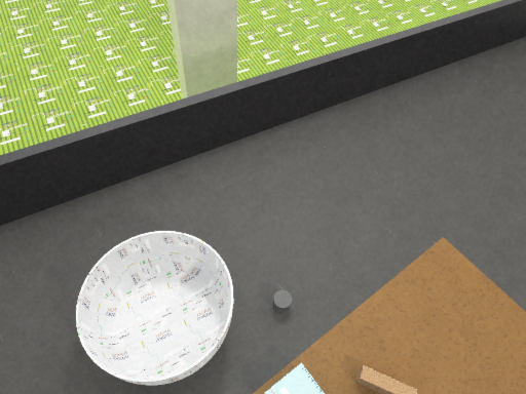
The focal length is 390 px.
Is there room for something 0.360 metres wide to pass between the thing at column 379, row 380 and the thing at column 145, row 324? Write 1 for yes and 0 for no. 0
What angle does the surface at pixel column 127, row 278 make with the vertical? 20 degrees
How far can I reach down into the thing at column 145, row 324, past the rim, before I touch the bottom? 0.095 metres
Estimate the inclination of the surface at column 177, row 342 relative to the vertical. 90 degrees
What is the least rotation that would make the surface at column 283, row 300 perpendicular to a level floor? 89 degrees
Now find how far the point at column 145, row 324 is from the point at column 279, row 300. 0.206 metres
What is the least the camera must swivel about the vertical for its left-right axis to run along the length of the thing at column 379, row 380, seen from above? 23 degrees
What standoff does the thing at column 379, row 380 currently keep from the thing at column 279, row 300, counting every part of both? 0.131 metres
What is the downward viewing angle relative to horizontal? 56 degrees
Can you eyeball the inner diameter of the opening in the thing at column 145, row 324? 0.197 metres
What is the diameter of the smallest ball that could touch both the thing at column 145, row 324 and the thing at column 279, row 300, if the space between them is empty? 0.068 metres
